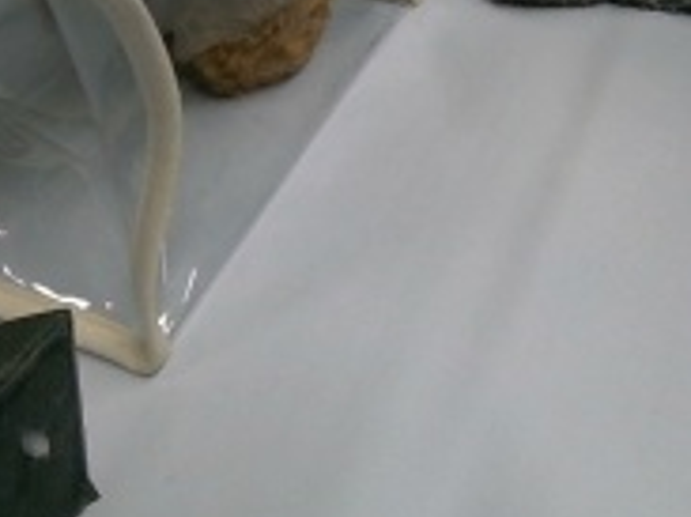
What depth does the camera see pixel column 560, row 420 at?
Looks like 228 millimeters.

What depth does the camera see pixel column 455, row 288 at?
Looks like 262 millimeters.

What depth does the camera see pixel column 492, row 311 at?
Looks like 257 millimeters.

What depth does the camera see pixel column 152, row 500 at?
Looks like 201 millimeters.

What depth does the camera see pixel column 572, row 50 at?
Looks like 373 millimeters.

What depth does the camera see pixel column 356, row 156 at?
Looks like 306 millimeters.

